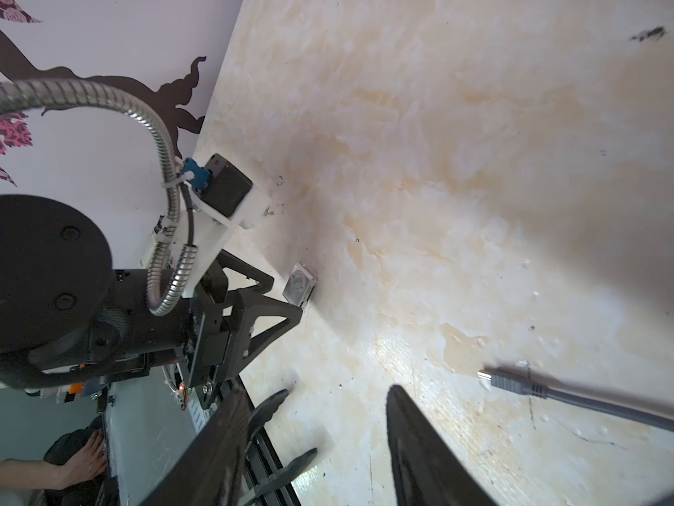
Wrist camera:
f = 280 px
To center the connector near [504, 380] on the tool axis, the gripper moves 11.3 cm to the right and 5.7 cm down.
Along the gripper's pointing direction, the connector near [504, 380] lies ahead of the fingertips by 5.6 cm.
